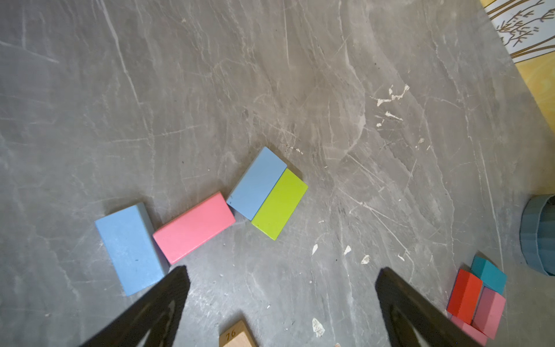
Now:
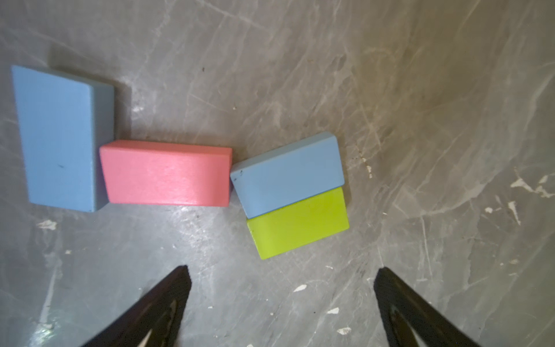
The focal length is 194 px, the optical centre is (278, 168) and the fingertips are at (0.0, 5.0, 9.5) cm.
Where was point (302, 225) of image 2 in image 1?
[282, 203]
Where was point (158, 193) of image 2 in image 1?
[194, 240]
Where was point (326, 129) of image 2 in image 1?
[261, 147]
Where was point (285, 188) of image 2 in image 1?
[259, 189]
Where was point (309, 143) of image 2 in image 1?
[256, 158]
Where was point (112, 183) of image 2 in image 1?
[167, 251]
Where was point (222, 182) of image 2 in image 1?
[225, 209]
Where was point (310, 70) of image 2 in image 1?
[234, 127]
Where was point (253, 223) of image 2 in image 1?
[255, 220]
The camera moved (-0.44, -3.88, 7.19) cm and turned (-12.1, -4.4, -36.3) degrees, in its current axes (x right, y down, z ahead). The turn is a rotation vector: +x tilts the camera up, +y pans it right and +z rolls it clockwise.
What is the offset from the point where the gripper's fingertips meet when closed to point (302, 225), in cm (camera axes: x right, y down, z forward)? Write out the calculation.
In image 1: (282, 203)
Lens distortion: small
Corrected for the turn = (282, 203) rotated by (12.1, 4.4, 36.3) degrees = (287, 165)
Disparity in y = 165 - 225 = -60 px
Pixels from centre = 165 - 168 = -3 px
Depth = (focal length * move down - pixels from centre * move ahead) / disparity = (194 * (-3.88) - (-3) * 7.19) / (-60) = (-752.72 - (-21.57)) / (-60) = -731.15 / (-60) = 12.2 cm
Right of the camera ≈ 1.5 cm
Down from the camera ≈ 3.3 cm
From the fingertips = (right, down, depth) - fingertips = (1.5, 3.3, 12.2) - (0.0, 5.0, 9.5) = (1.5, -1.7, 2.7) cm
Between the fingers? no
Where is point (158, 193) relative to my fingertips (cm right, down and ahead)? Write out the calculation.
In image 1: (194, 240)
Lens distortion: small, but non-square pixels can throw off triangulation
Estimated depth ≈ 10.3 cm
Right of the camera = (x - centre x) * depth / focal length = (158 - 278) * 10.3 / 194 = -6.4 cm
Down from the camera = (y - centre y) * depth / focal length = (193 - 168) * 10.3 / 194 = 1.3 cm
From the fingertips = (right, down, depth) - fingertips = (-6.4, 1.3, 10.3) - (0.0, 5.0, 9.5) = (-6.4, -3.7, 0.8) cm
Between the fingers? no
